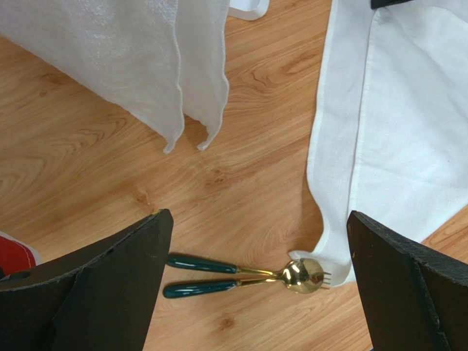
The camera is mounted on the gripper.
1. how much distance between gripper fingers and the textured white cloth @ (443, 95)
411 mm
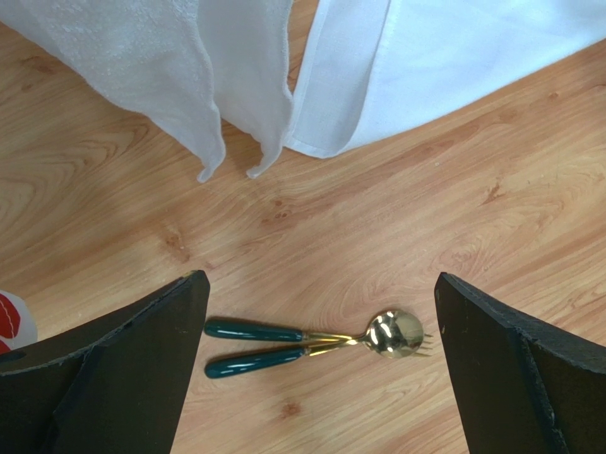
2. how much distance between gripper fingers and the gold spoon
230 mm
